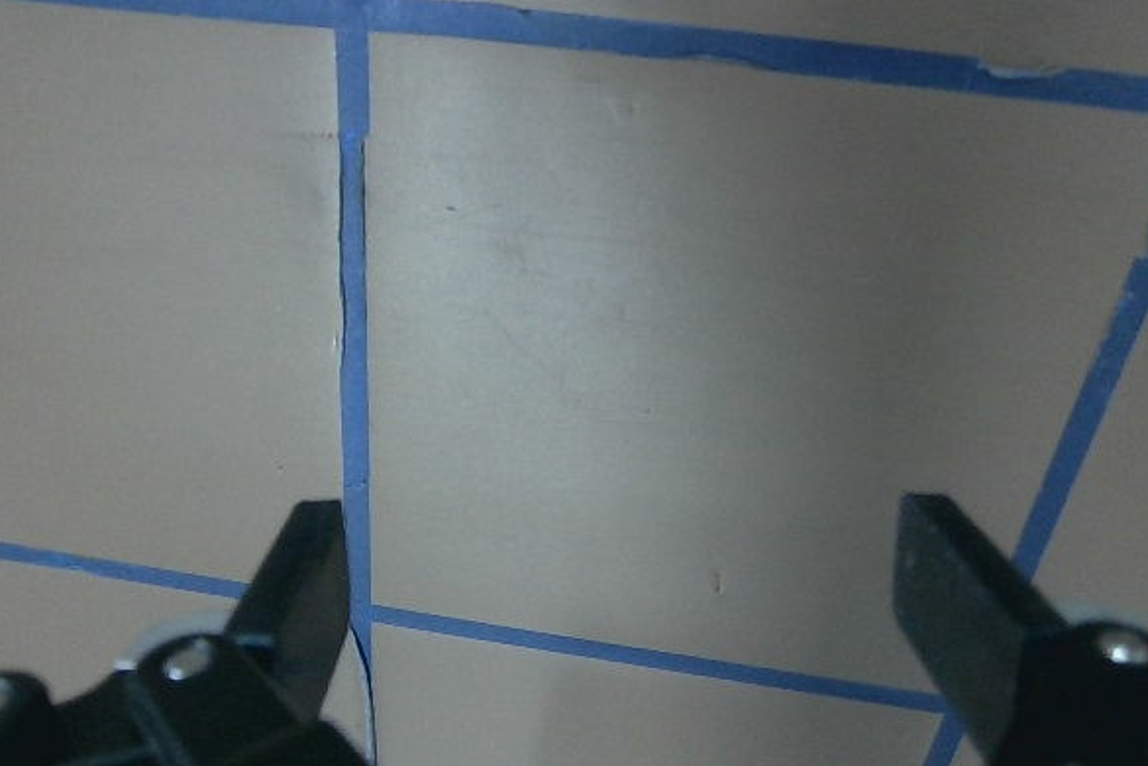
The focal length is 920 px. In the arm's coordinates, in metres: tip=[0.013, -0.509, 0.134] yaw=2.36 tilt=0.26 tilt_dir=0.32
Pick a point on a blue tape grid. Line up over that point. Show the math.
Blue tape grid: pixel (356, 14)
Where the gripper would land: (651, 233)
Offset right in the image ≈ -0.085 m
Offset up in the image ≈ 0.066 m
Image right, in the arm's axes = (cos(yaw), sin(yaw)) = (cos(2.36), sin(2.36)) = (-0.710, 0.704)
Image up, in the arm's axes = (-sin(yaw), cos(yaw)) = (-0.704, -0.710)
Move = offset right · image right + offset up · image up = -0.085 · (-0.710, 0.704) + 0.066 · (-0.704, -0.710) = (0.014, -0.107) m
Goal = tip + move = (0.013, -0.509) + (0.014, -0.107) = (0.027, -0.616) m
Distance to move = √(0.014² + (-0.107)²) = 0.108 m
Lined up before the move (within 0.02 m)? 0.108 ≥ 0.02, so no
